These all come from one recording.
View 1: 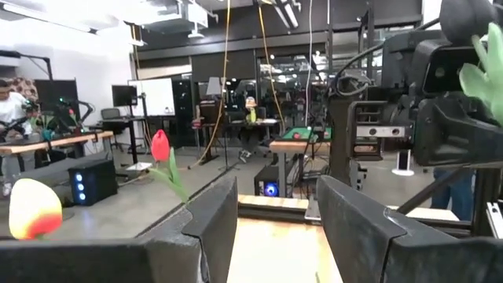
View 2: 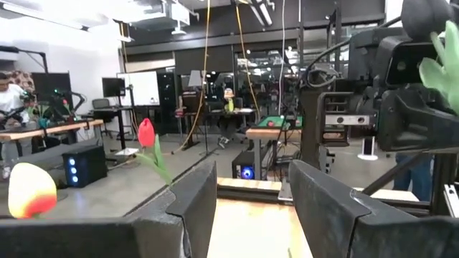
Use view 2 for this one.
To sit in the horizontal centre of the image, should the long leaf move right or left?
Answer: right
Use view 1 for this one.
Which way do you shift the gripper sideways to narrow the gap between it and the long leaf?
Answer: left
